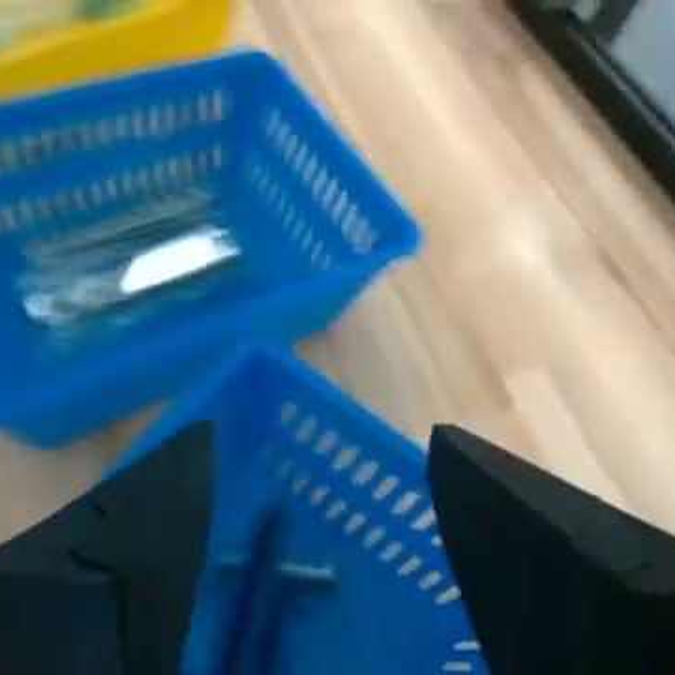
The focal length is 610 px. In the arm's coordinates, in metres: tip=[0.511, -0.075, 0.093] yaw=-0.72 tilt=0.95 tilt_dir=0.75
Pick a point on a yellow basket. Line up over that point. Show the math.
Yellow basket: pixel (175, 30)
Spot straight below the gripper: (268, 565)
Error right in the picture ≈ -0.048 m
Error up in the picture ≈ 0.217 m
Picture right, in the arm's axes = (cos(yaw), sin(yaw)) = (cos(-0.72), sin(-0.72)) = (0.752, -0.659)
Picture up, in the arm's axes = (-sin(yaw), cos(yaw)) = (0.659, 0.752)
Move = error right · picture right + error up · picture up = -0.048 · (0.752, -0.659) + 0.217 · (0.659, 0.752) = (0.107, 0.195) m
Target = tip + move = (0.511, -0.075) + (0.107, 0.195) = (0.618, 0.120) m
Distance to move = √(0.107² + 0.195²) = 0.222 m
Lined up to begin with (within 0.02 m)? 0.222 ≥ 0.02, so no
